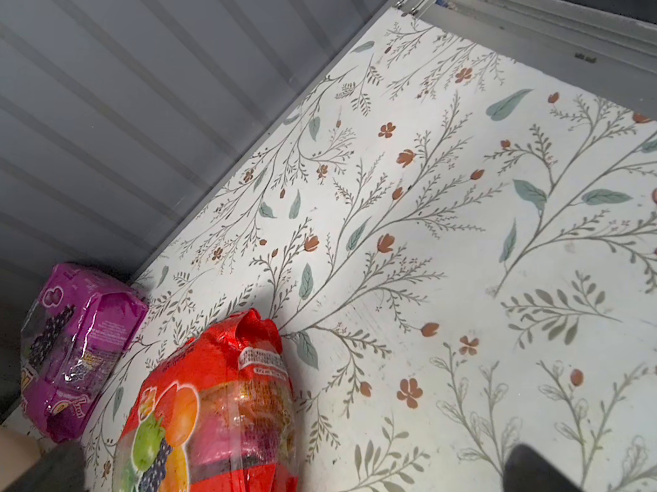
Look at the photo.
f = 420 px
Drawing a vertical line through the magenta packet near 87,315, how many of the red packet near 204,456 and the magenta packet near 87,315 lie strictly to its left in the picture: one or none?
None.
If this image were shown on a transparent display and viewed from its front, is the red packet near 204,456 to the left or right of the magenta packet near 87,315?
Right.
